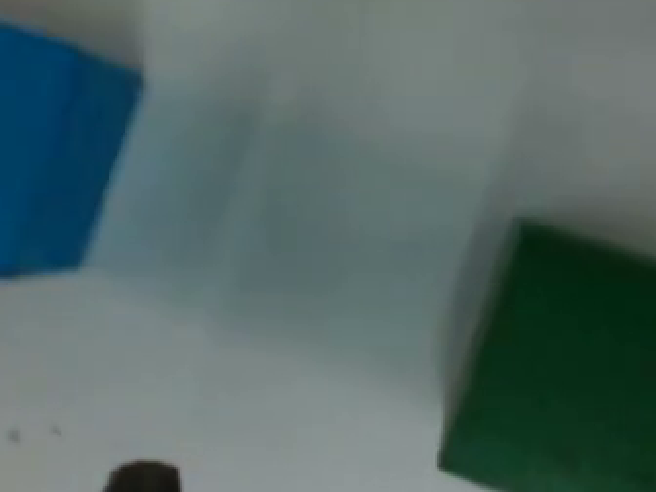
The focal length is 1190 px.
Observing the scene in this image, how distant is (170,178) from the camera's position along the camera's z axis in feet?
0.89

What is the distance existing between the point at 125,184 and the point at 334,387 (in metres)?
0.07

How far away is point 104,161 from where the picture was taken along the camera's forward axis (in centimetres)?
26.0

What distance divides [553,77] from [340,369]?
0.08 metres

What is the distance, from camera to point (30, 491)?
27.3 cm

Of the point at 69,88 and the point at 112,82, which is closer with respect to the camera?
the point at 69,88

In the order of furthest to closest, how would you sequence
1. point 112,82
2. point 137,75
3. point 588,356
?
point 137,75 → point 112,82 → point 588,356

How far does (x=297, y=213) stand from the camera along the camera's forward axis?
0.27m

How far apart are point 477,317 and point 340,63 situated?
0.06 meters

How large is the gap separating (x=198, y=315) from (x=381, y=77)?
6.8 centimetres

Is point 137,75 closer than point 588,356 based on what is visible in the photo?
No

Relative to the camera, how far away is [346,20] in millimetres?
266

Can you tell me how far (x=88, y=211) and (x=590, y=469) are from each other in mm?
120

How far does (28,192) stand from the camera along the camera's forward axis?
0.735ft

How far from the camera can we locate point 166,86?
0.27 m

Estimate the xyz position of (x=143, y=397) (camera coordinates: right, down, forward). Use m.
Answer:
(-0.042, 0.035, 0.270)

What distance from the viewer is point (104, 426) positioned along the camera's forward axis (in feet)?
0.89

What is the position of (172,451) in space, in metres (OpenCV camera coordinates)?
(-0.035, 0.047, 0.269)

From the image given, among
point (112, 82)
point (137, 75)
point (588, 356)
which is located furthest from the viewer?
point (137, 75)

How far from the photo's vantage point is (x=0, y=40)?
225 mm

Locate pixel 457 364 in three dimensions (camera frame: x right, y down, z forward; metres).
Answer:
(0.028, 0.026, 0.261)

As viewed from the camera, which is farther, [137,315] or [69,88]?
[137,315]

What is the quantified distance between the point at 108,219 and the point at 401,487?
0.09 meters
